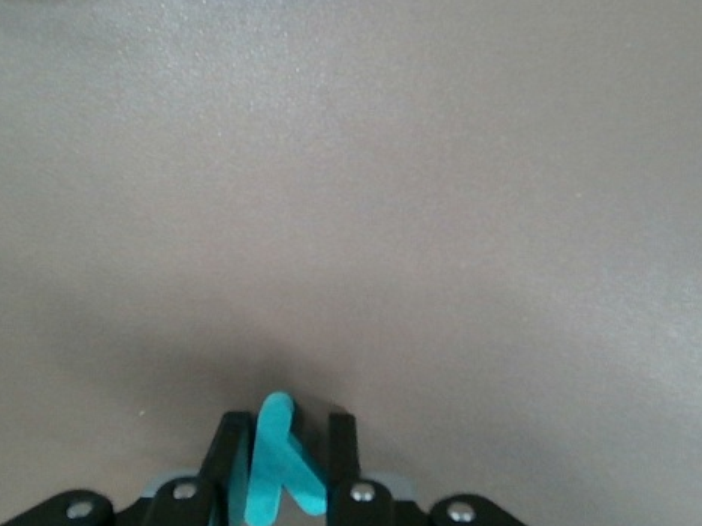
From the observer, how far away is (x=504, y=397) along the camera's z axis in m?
0.161

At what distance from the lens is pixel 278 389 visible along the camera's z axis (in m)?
0.158

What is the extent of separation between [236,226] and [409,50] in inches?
2.55

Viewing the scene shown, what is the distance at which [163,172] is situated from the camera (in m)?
0.151

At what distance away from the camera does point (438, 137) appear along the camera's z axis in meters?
0.153

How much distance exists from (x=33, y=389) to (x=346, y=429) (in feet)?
0.281

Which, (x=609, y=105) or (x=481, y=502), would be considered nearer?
(x=481, y=502)

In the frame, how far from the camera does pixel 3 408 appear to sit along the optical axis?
0.156m

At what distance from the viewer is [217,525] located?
0.123 meters

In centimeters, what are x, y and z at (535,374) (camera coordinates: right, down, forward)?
(5.0, 3.0, 16.1)

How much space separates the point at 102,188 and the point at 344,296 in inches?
2.77

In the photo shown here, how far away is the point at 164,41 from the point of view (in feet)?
0.485

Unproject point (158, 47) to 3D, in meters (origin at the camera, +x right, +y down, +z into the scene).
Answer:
(-0.050, -0.057, 0.148)

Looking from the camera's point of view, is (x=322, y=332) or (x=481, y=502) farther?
(x=322, y=332)

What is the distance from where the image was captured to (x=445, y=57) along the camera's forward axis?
15.1cm

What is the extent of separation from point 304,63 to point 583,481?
137 mm

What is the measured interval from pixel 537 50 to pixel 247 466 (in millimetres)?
133

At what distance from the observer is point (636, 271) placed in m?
0.159

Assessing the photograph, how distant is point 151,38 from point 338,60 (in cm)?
5.0

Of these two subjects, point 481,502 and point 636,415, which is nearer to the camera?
point 481,502

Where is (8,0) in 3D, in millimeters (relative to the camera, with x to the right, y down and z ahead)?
(-89, -68, 145)
